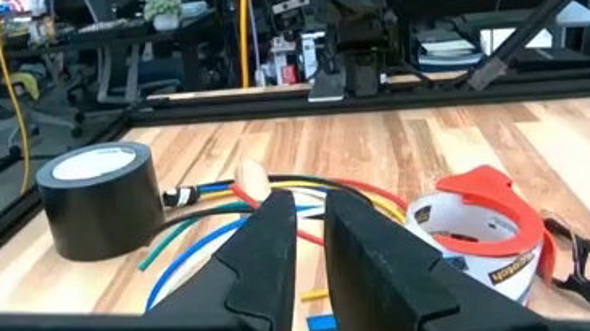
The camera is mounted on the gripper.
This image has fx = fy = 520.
Give me the width of the grey duct tape roll located at [97, 181], please. (in inches) Round it.
4 inches
